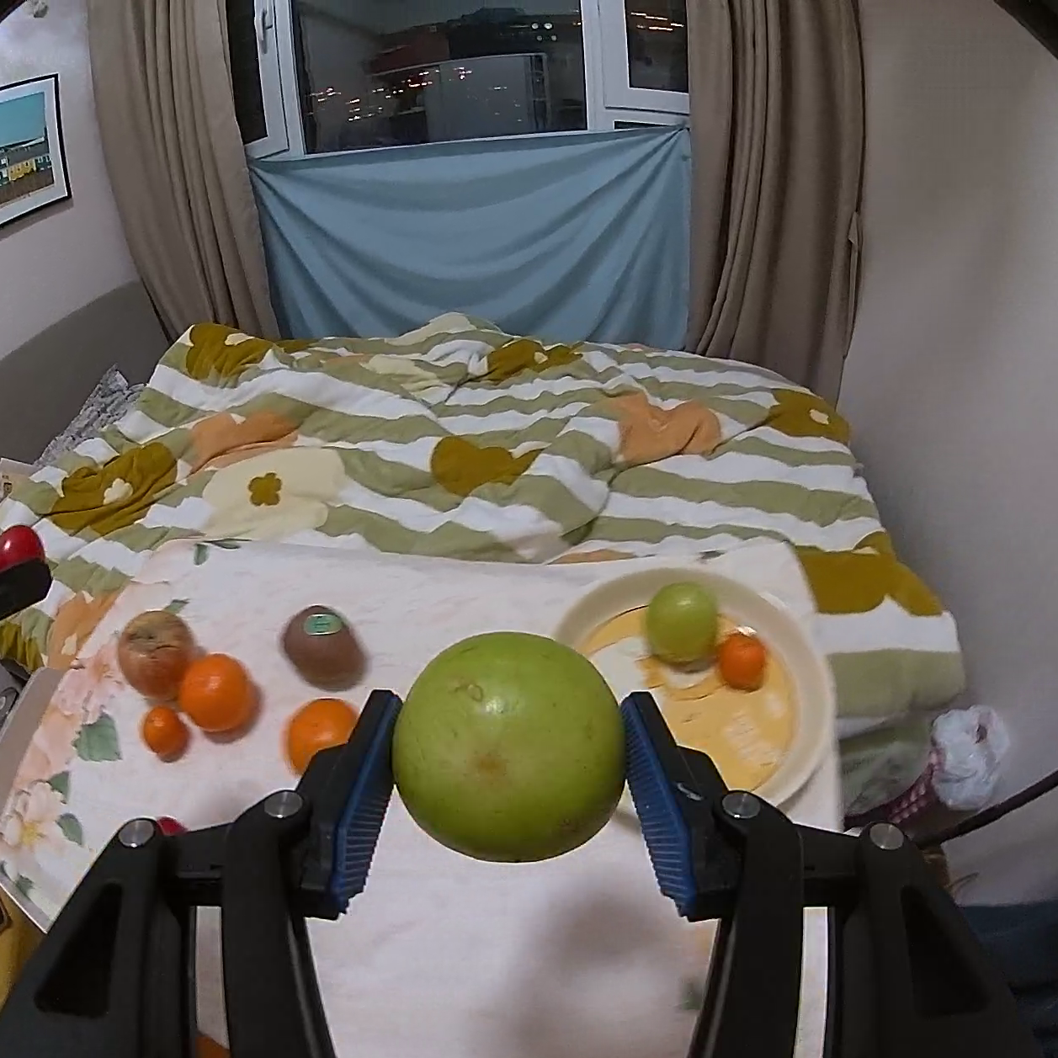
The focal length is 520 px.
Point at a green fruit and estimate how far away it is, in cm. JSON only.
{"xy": [508, 731], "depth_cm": 9.0}
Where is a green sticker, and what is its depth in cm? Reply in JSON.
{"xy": [317, 624], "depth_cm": 34.7}
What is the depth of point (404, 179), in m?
1.145
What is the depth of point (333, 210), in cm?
122.2
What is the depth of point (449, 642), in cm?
38.2
